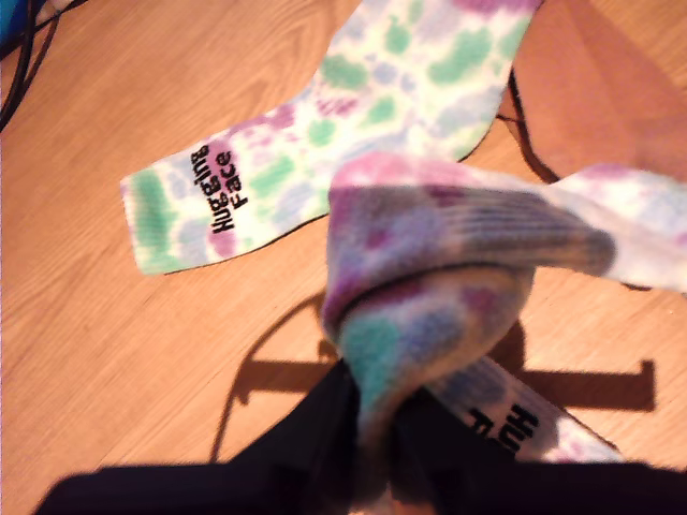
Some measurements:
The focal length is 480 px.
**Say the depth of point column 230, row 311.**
26.2 cm

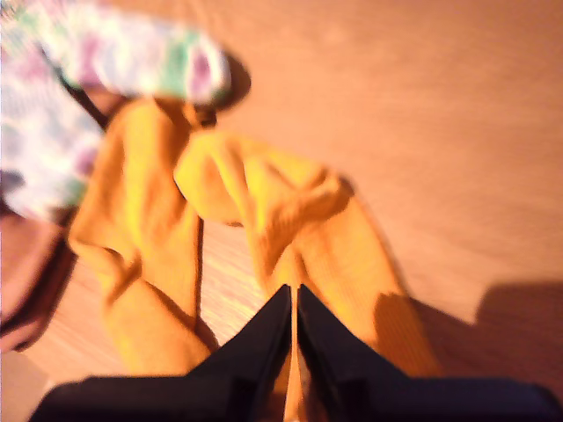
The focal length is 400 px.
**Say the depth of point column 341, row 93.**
26.6 cm

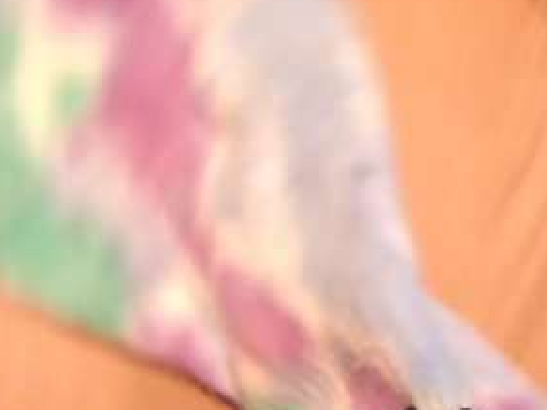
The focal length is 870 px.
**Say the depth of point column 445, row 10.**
22.3 cm

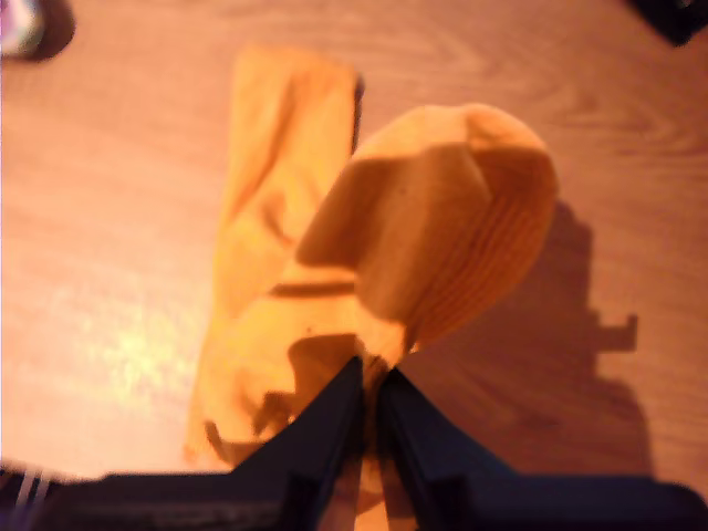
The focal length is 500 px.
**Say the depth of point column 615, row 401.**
30.4 cm

